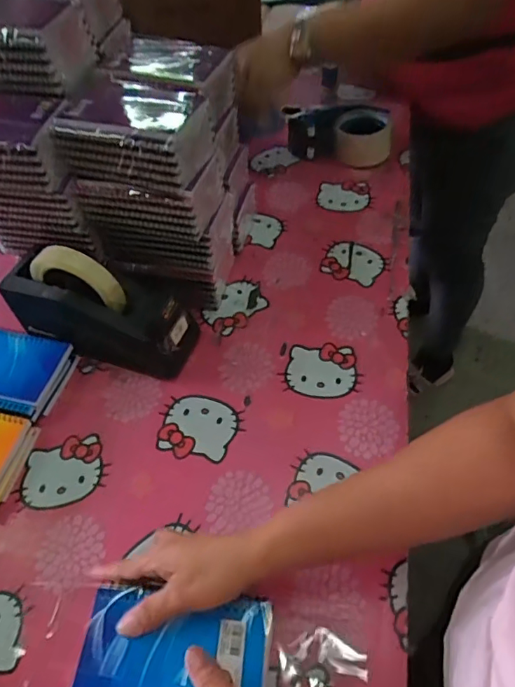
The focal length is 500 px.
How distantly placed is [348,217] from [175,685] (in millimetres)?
591

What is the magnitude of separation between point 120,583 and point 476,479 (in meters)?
0.276

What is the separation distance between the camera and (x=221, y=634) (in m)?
0.359

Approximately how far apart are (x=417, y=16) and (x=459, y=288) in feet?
2.821

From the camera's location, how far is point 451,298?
1.432 m

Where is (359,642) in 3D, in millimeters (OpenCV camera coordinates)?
(83, 245, 403)

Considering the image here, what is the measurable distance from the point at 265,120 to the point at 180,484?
55.4 centimetres

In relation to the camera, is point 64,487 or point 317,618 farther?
point 64,487

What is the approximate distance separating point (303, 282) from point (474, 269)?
3.064ft

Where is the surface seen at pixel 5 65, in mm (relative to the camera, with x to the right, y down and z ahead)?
(-254, -280, 503)

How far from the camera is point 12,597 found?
0.433m

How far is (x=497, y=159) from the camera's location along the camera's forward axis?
3.659 feet

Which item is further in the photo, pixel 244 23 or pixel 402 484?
pixel 244 23

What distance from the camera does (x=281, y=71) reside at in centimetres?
85.8

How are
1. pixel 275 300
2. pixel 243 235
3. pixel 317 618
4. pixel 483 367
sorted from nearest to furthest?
pixel 317 618
pixel 275 300
pixel 243 235
pixel 483 367

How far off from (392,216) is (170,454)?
0.452 meters

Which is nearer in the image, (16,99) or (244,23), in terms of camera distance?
(16,99)

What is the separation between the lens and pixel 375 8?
64.7 centimetres

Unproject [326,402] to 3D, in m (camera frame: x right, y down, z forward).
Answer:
(0.076, 0.064, 0.539)

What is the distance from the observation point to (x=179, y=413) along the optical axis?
0.538 meters

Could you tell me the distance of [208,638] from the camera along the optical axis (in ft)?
1.176

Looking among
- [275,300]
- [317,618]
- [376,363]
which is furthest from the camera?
[275,300]

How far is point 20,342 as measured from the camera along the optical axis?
1.865 ft
